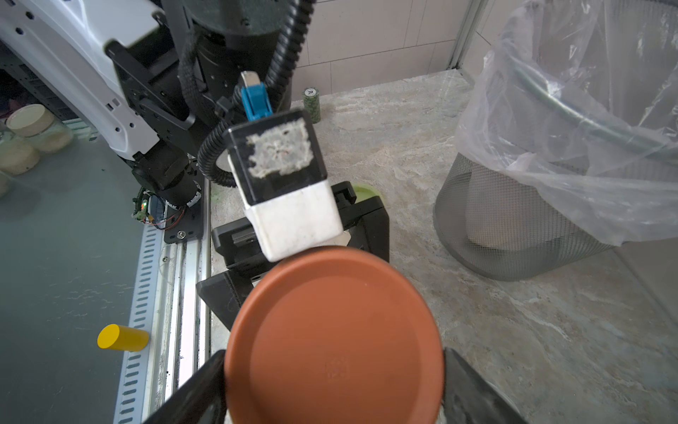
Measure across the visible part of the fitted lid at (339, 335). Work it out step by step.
True size ≈ 7.5 cm
Edge pixels: (230, 335), (439, 335)
Apparent size = 439 - 230 = 209 px
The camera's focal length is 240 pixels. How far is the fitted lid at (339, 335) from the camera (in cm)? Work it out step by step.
Distance from the camera = focal length · true size / apparent size = 240 · 7.5 / 209 = 8.6 cm
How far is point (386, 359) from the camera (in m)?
0.09
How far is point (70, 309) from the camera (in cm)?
41.4
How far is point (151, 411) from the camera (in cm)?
33.9
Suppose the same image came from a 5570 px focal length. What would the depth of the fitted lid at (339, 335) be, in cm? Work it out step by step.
Distance from the camera = focal length · true size / apparent size = 5570 · 7.5 / 209 = 199.9 cm
